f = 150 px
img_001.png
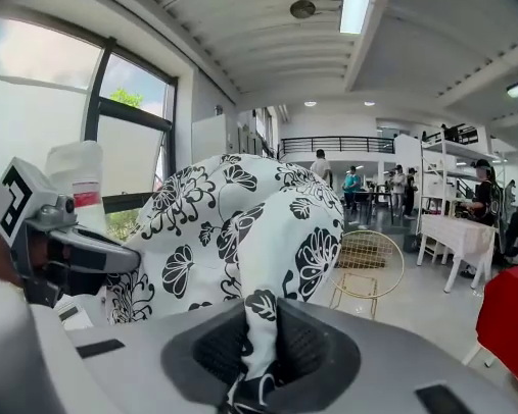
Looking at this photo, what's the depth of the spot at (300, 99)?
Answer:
Roughly 2.31 meters
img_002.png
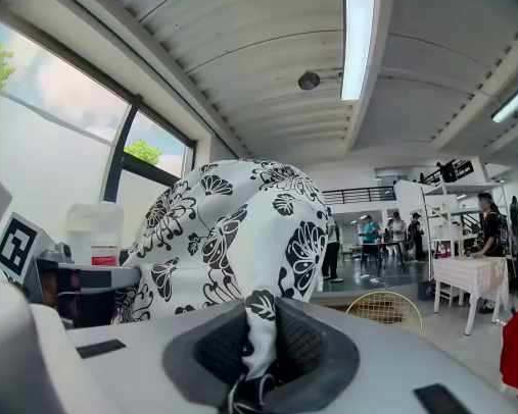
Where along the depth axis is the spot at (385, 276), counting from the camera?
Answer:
Roughly 2.52 meters
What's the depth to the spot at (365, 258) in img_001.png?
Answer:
Roughly 1.85 meters
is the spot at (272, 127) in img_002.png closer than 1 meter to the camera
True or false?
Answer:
False
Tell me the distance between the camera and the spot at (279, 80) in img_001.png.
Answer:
Roughly 2.16 meters
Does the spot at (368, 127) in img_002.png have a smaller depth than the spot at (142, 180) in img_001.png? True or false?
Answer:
False
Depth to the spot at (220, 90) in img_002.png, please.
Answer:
Roughly 1.58 meters
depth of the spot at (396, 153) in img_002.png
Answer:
Roughly 2.20 meters
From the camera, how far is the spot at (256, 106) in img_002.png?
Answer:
Roughly 1.86 meters
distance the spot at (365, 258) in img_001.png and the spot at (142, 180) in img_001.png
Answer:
Roughly 2.95 meters
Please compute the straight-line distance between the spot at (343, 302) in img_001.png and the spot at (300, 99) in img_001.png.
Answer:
Roughly 2.95 meters
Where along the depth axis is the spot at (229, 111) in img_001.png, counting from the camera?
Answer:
Roughly 2.41 meters
